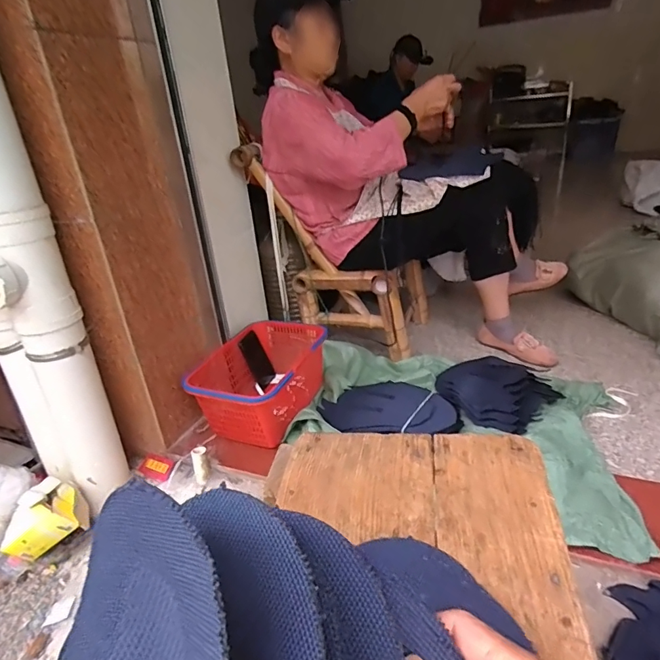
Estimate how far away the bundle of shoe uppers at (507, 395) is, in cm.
111.2
